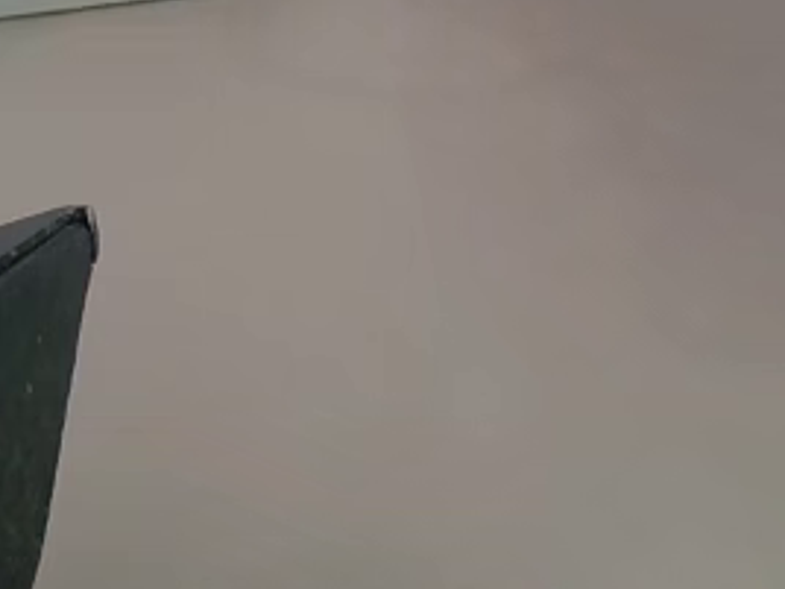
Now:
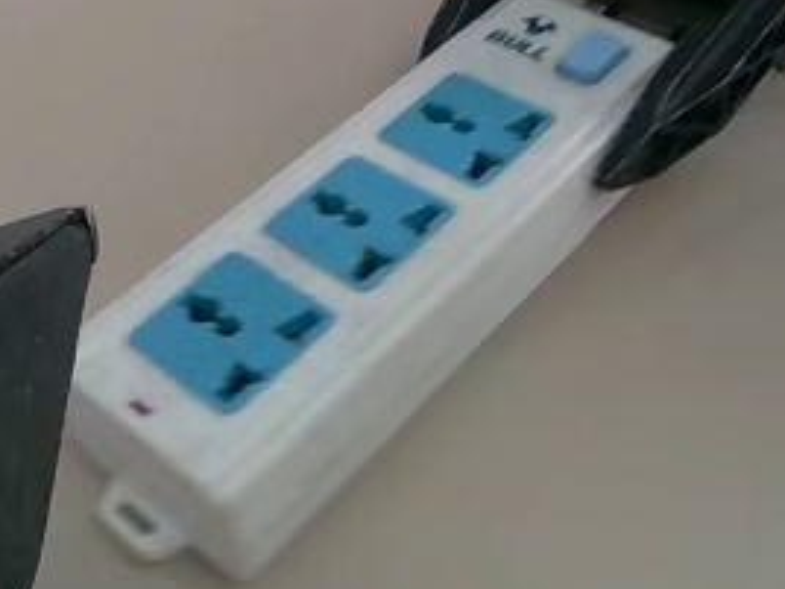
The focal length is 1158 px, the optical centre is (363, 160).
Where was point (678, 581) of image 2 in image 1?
out of view
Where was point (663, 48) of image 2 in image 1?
moved
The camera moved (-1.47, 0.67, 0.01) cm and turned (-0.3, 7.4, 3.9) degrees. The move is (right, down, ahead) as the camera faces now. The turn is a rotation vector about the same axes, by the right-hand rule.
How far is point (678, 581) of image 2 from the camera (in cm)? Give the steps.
Same point in image 1: out of view, so can't triangulate
Depth ≈ 24.0 cm
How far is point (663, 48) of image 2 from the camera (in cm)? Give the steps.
Same point in image 1: it moved, so can't triangulate
Depth ≈ 31.6 cm
